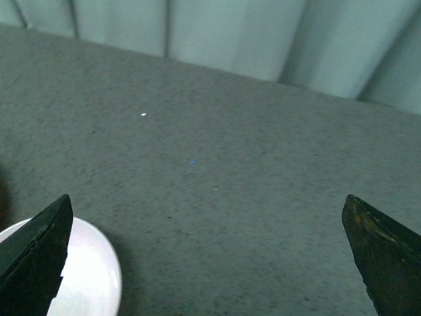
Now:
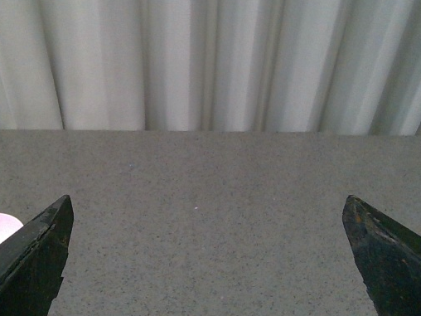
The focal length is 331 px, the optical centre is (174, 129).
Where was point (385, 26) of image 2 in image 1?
out of view
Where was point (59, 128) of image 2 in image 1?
[159, 54]
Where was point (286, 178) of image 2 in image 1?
out of view
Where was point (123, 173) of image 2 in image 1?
[251, 159]
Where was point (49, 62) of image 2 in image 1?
out of view
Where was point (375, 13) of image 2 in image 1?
out of view
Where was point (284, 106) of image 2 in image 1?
out of view
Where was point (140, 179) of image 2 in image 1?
[275, 177]
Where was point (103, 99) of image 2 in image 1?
[234, 29]
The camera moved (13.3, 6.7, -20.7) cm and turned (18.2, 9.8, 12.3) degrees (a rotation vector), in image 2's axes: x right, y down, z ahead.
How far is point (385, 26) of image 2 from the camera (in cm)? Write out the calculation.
Match in image 1: out of view, so can't triangulate
Estimated depth ≈ 60.0 cm
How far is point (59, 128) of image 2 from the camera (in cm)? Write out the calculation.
Match in image 1: (159, 54)
Lens distortion: small
Corrected for the turn = (159, 54) rotated by (-18.2, -9.8, -12.3) degrees = (98, 171)
Shift in y = 171 - 128 = 43 px
Pixels from centre = 171 - 129 = 42 px
Depth = (focal length * move down - pixels from centre * move ahead) / shift = (331 * 6.7 - 42 * (-20.7)) / 43 = (2217.7 - (-869.4)) / 43 = 3087.1 / 43 = 71.8 cm
